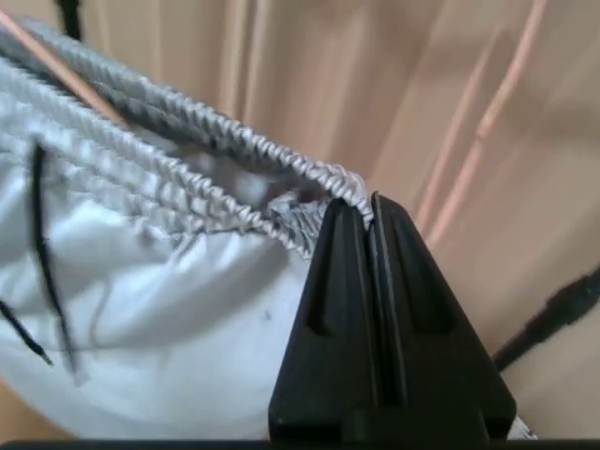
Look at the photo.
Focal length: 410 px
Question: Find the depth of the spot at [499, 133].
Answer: 54.6 cm.

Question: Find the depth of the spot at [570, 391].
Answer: 77.6 cm.

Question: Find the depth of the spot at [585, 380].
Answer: 74.3 cm.

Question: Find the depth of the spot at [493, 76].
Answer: 50.7 cm.

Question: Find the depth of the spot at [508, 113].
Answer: 52.5 cm.

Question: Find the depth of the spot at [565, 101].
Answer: 48.5 cm.

